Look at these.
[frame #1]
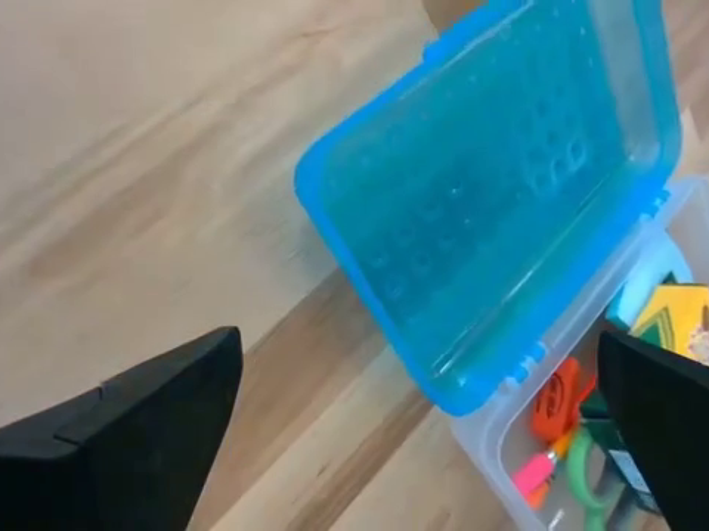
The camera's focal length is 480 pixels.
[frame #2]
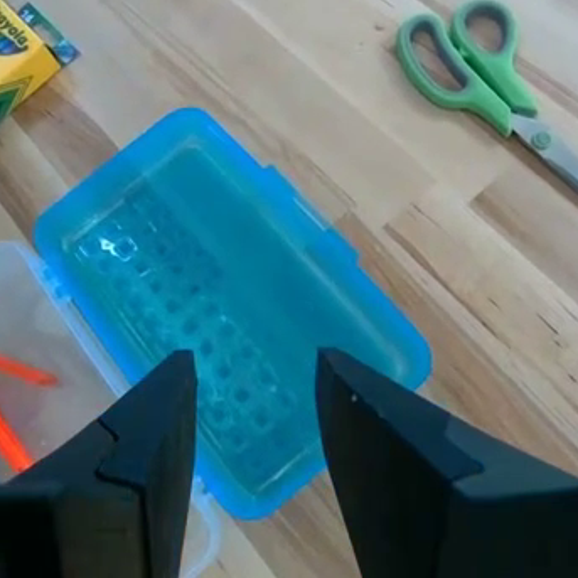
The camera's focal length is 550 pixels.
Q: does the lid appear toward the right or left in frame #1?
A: right
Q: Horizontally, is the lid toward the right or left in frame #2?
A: left
